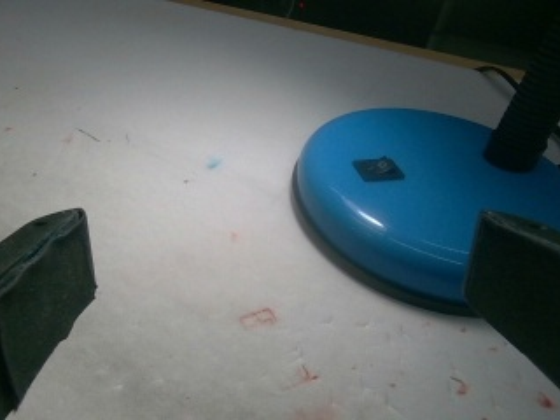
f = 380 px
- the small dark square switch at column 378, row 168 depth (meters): 0.189
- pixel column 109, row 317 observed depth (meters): 0.142
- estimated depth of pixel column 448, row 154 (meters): 0.208
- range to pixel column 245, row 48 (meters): 0.379
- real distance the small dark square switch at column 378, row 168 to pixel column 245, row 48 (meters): 0.251
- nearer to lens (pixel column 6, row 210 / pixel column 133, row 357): pixel column 133, row 357
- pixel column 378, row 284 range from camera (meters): 0.170
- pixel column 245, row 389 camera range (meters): 0.129
